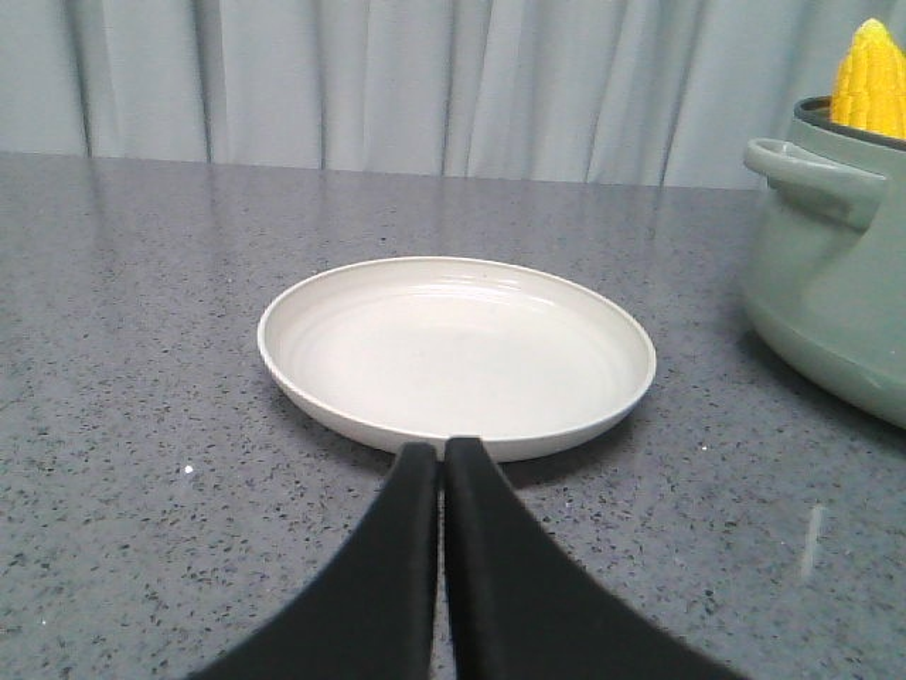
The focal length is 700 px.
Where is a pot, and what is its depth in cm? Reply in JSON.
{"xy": [837, 255], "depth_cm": 32.7}
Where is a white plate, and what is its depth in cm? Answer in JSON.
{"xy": [457, 353], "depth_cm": 37.6}
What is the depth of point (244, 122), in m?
0.732
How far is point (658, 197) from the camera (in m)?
0.724
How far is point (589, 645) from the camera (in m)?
0.062
